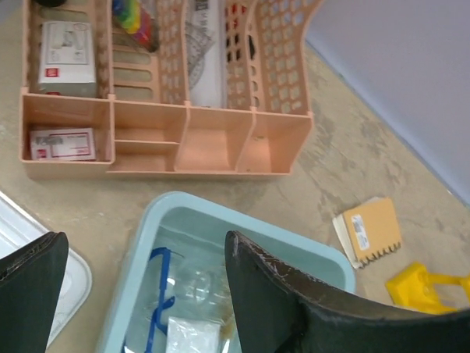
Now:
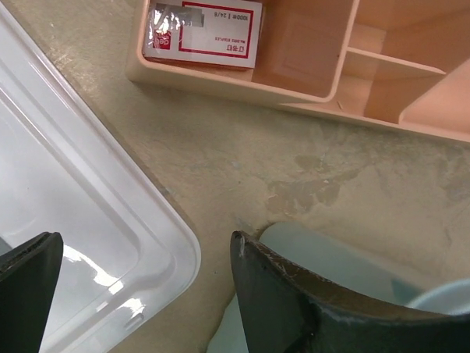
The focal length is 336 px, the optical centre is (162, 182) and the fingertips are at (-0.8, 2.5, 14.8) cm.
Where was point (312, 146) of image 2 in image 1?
[145, 195]
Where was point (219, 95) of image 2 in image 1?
[81, 176]
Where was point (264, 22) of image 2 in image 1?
[97, 136]
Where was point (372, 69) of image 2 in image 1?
[158, 149]
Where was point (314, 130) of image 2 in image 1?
[144, 186]
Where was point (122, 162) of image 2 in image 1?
[33, 225]
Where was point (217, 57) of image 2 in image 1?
[73, 157]
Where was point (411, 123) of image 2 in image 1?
[183, 169]
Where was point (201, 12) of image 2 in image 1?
[60, 137]
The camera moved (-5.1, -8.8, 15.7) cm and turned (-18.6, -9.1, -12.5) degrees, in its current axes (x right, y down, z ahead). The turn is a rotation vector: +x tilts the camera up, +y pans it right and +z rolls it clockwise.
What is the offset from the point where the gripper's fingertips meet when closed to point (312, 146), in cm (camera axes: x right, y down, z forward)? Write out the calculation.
In image 1: (145, 195)
Lens distortion: small
Without the rotation = (145, 195) rotated by (18.6, 9.1, 12.5) degrees = (209, 85)
Disparity in x = 209 - 312 = -103 px
Pixels from centre = 209 - 162 = 47 px
Depth = (focal length * move right - pixels from centre * move ahead) / disparity = (336 * (-5.1) - 47 * 15.7) / (-103) = (-1713.6 - 737.9) / (-103) = -2451.5 / (-103) = 23.8 cm
Right of the camera = (x - centre x) * depth / focal length = (312 - 162) * 23.8 / 336 = 10.6 cm
Down from the camera = (y - centre y) * depth / focal length = (146 - 182) * 23.8 / 336 = -2.6 cm
Offset = (right, down, depth) - fingertips = (10.6, -2.6, 23.8) - (-0.8, 2.5, 14.8) = (11.4, -5.1, 9.0) cm
Is that point where the fingertips would close? no
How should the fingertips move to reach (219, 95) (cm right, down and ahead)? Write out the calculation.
In image 1: (81, 176)
Lens distortion: small
Without the rotation = (81, 176) rotated by (18.6, 9.1, 12.5) degrees = (148, 52)
Disparity in x = 148 - 219 = -71 px
Pixels from centre = 148 - 162 = -14 px
Depth = (focal length * move right - pixels from centre * move ahead) / disparity = (336 * (-5.1) - (-14) * 15.7) / (-71) = (-1713.6 - (-219.8)) / (-71) = -1493.8 / (-71) = 21.0 cm
Right of the camera = (x - centre x) * depth / focal length = (219 - 162) * 21.0 / 336 = 3.6 cm
Down from the camera = (y - centre y) * depth / focal length = (95 - 182) * 21.0 / 336 = -5.4 cm
Offset = (right, down, depth) - fingertips = (3.6, -5.4, 21.0) - (-0.8, 2.5, 14.8) = (4.4, -7.9, 6.2) cm
Is that point where the fingertips would close? no
